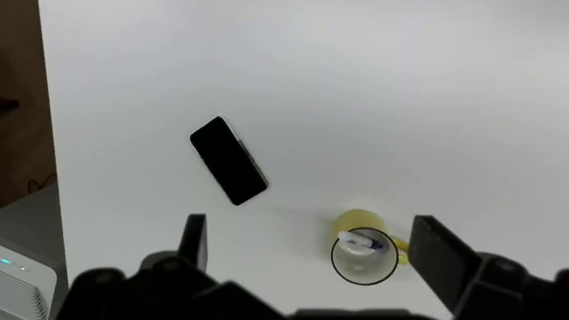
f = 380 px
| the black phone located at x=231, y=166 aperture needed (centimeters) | 7 |
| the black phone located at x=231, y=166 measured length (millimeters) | 146 |
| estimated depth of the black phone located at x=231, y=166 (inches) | 25 |
